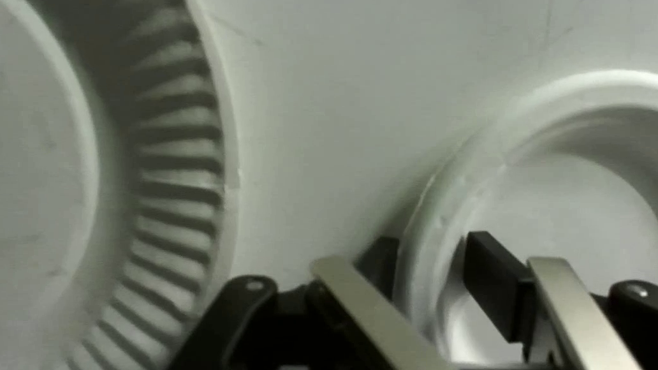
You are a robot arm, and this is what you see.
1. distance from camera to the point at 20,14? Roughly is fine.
about 135 mm
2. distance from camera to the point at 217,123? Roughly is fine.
about 139 mm
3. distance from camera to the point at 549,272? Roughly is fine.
about 128 mm
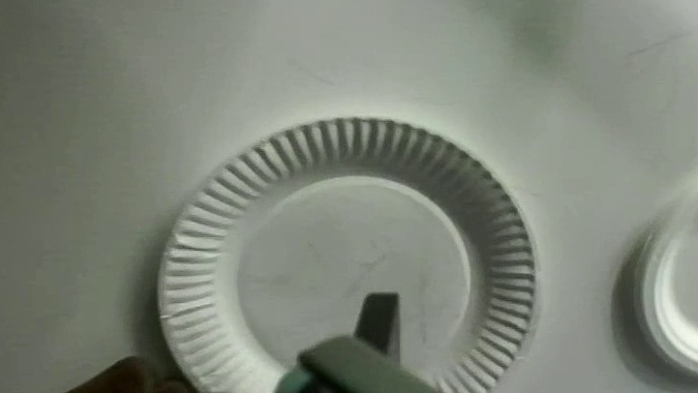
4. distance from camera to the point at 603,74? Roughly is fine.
about 395 mm
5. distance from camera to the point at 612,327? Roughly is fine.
about 450 mm
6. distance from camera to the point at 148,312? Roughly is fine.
about 457 mm
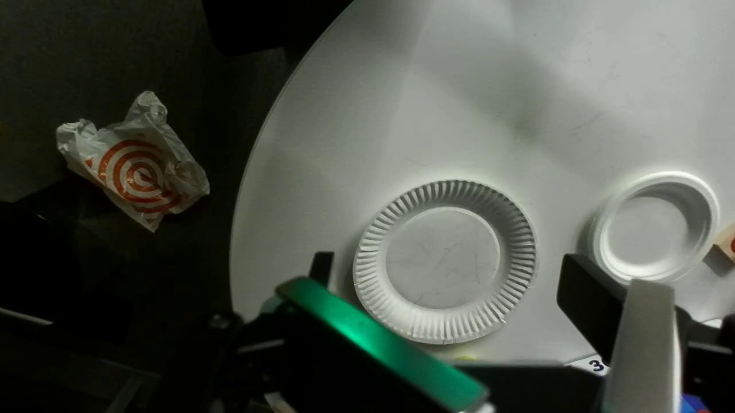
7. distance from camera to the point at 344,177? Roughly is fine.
about 491 mm
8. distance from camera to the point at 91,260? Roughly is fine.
about 1406 mm
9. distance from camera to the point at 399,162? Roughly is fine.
about 484 mm
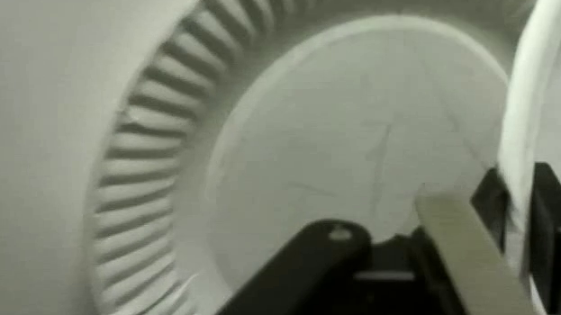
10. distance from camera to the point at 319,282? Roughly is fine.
about 109 mm
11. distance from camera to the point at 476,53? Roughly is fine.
about 258 mm
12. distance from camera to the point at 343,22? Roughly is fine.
about 240 mm
